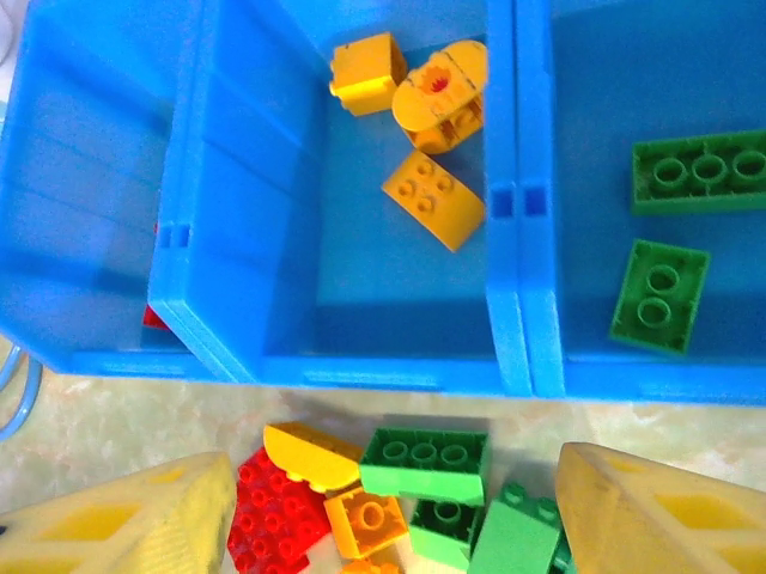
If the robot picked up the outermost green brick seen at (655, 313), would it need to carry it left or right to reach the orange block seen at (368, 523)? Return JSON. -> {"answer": "left"}
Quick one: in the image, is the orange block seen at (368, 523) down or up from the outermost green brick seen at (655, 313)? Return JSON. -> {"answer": "down"}
